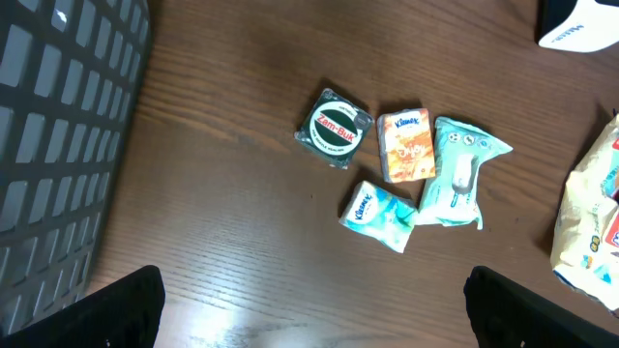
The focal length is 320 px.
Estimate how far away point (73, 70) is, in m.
0.182
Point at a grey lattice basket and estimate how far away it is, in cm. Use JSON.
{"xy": [73, 42], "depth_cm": 17.6}
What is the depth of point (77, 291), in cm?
27.5
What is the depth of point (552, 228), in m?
0.389
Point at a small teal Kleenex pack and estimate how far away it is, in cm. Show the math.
Location: (379, 214)
Opposite edges: (351, 201), (411, 230)
Size in the image = √((411 − 351)² + (230 − 201)²) = 67 px
True size ≈ 7.2 cm
Distance from the camera = focal length × true size / size in the image = 320 × 7.2 / 67 = 34.4 cm
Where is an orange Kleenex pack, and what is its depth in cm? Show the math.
Location: (404, 133)
Opposite edges: (401, 111), (410, 180)
Size in the image = √((410 − 401)² + (180 − 111)²) = 70 px
True size ≈ 7.3 cm
Distance from the camera = focal length × true size / size in the image = 320 × 7.3 / 70 = 33.4 cm
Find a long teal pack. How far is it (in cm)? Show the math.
Location: (467, 146)
Opposite edges: (455, 226), (475, 127)
Size in the image = √((475 − 455)² + (226 − 127)²) = 101 px
True size ≈ 11.0 cm
Distance from the camera = focal length × true size / size in the image = 320 × 11.0 / 101 = 34.9 cm
